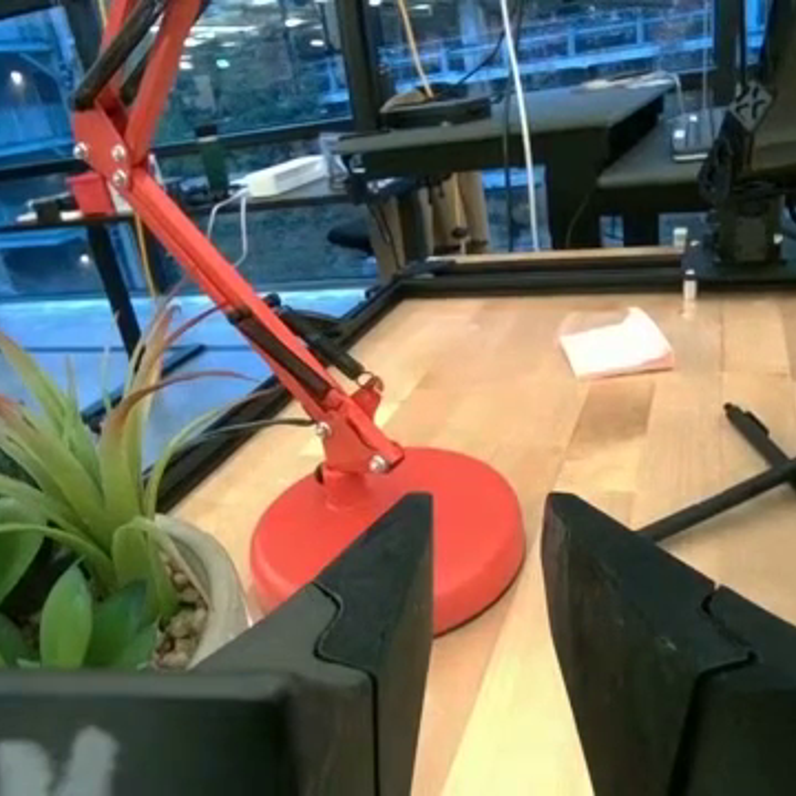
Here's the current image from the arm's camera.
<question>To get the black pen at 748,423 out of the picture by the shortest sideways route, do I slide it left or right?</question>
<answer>Right.</answer>
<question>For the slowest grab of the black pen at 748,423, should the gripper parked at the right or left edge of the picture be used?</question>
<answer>Left.</answer>
